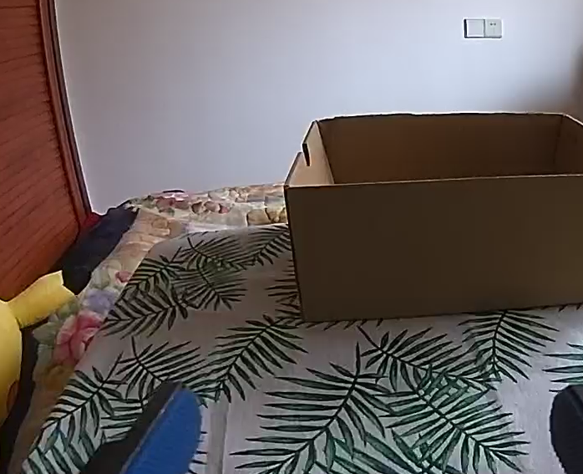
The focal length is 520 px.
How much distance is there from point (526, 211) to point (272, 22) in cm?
194.8

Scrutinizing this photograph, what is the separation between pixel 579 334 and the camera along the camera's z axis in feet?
1.170

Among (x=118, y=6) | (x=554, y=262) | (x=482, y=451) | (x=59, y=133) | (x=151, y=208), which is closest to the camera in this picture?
(x=482, y=451)

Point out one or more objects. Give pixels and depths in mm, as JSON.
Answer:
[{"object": "open brown cardboard box", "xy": [470, 231], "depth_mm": 374}, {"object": "palm-leaf cloth", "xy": [424, 432], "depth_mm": 299}]

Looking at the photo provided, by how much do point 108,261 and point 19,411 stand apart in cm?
41.1

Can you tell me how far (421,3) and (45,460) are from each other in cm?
216.6

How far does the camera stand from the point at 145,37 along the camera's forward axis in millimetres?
2115

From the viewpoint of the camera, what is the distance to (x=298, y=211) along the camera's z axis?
0.386 m

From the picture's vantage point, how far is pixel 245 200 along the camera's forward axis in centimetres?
146.6

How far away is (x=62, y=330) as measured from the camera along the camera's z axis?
803 mm

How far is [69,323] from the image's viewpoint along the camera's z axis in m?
0.826

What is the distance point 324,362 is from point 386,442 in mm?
95

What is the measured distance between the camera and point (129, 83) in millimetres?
2202

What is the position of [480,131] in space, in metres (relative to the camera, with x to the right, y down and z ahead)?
(0.218, -0.125, 0.562)

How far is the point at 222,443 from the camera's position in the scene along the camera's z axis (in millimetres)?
316

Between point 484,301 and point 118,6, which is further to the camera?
point 118,6

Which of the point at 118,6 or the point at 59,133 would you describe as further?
the point at 118,6

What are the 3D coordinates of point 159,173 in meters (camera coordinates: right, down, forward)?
(-0.631, -0.299, 2.377)
